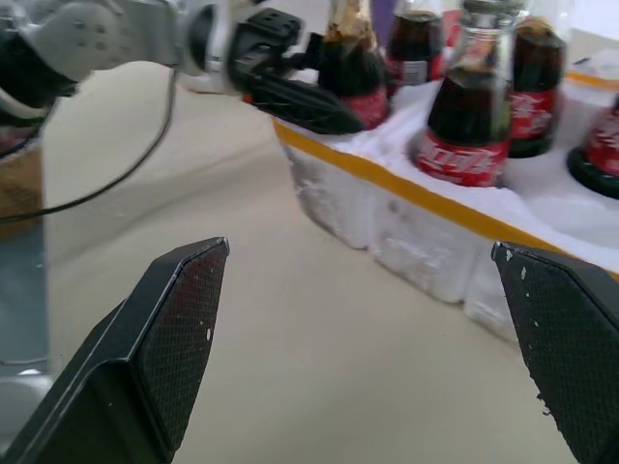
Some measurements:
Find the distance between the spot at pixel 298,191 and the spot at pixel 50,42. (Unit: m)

0.202

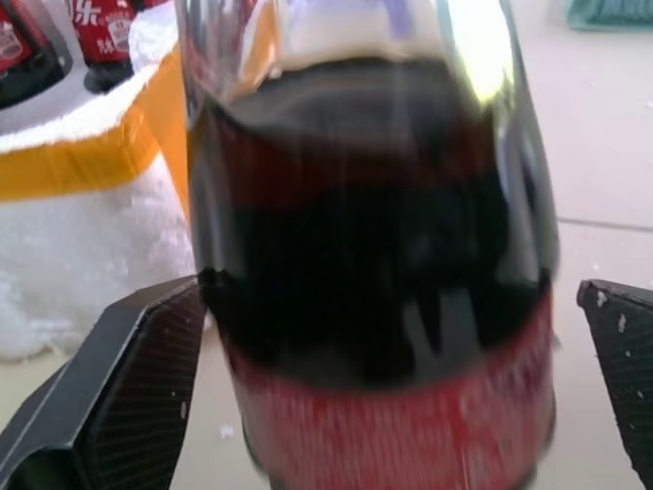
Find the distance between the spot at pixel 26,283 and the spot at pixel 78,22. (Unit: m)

0.105

